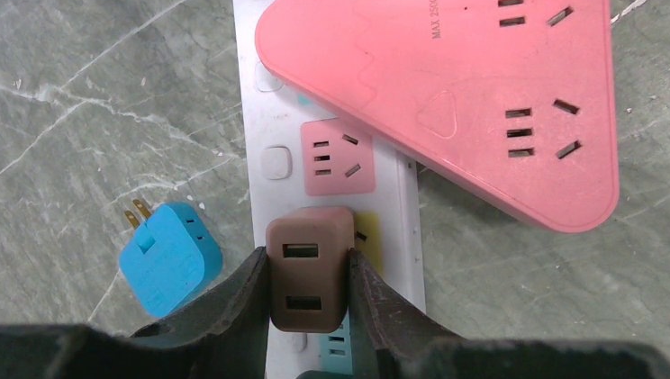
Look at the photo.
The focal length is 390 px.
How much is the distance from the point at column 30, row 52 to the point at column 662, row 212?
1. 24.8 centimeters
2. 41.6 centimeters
2. 41.6 centimeters
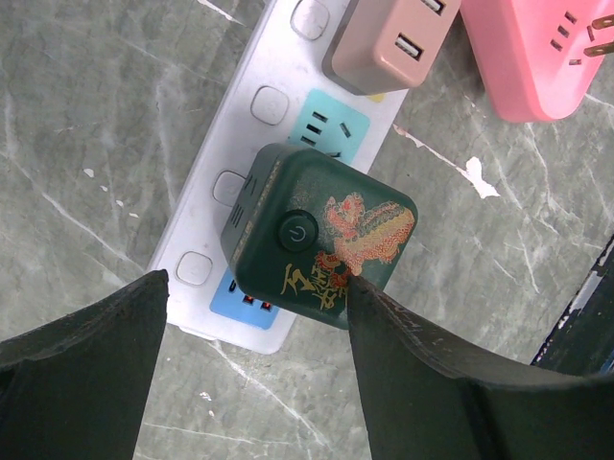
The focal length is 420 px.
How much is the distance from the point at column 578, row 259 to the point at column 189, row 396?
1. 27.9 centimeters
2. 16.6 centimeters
1. 27.9 centimeters
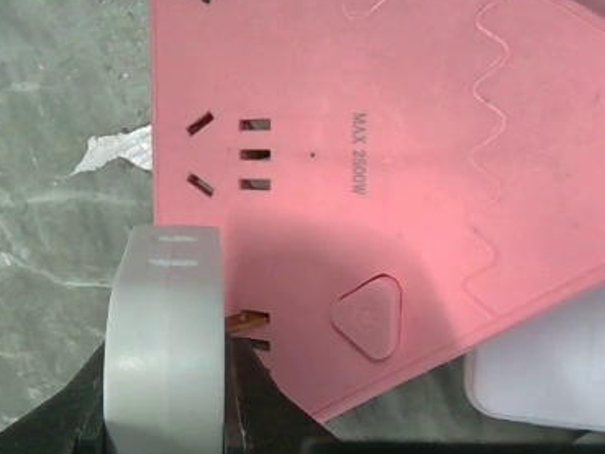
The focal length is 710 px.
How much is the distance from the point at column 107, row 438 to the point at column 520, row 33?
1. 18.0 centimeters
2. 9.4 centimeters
2. 9.4 centimeters
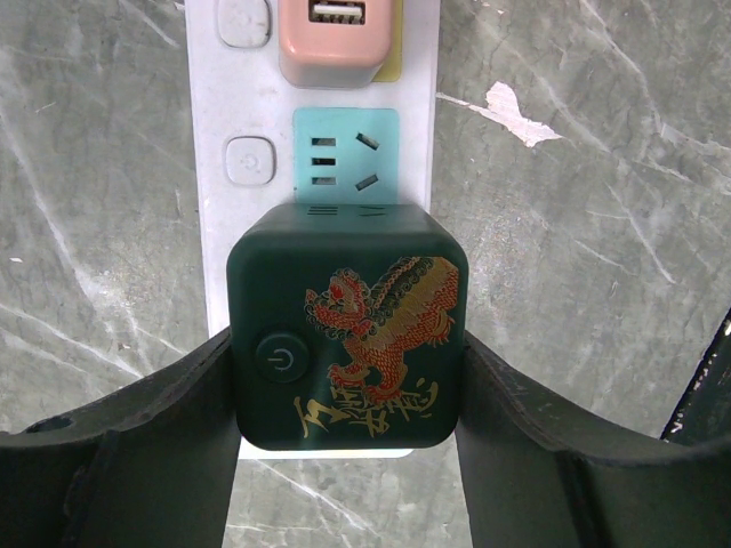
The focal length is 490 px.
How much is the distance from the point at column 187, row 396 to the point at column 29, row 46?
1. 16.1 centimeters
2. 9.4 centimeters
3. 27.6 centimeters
1. 16.1 centimeters
